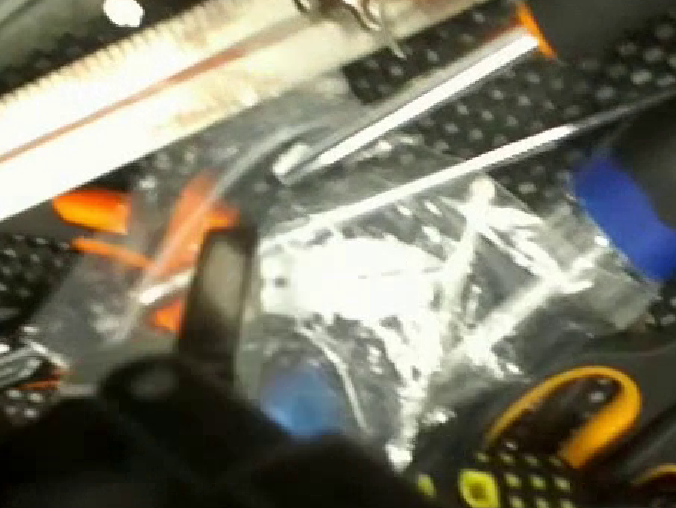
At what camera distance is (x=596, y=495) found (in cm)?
27.9

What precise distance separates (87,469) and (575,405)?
19.4 centimetres

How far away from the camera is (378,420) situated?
28.2 cm

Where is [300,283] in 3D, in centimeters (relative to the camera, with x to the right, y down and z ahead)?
(-0.9, 0.7, 28.0)

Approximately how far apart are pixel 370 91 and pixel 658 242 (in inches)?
3.09

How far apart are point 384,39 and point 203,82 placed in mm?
44

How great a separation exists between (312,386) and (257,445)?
7.29 inches

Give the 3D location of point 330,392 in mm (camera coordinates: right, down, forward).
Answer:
(-2, 36, 284)

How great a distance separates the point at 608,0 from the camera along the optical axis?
0.226 meters

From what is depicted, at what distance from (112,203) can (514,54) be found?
0.108m

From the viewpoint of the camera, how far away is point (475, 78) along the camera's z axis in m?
0.254

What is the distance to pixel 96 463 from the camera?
0.107m

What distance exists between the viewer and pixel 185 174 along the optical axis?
27.8 cm

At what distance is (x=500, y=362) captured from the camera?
0.274m

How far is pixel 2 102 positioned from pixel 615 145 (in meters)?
0.148

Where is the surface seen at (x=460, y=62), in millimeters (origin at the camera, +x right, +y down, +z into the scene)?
(29, -45, 255)

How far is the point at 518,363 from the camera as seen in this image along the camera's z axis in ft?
0.899

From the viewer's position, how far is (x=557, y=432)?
0.927 ft
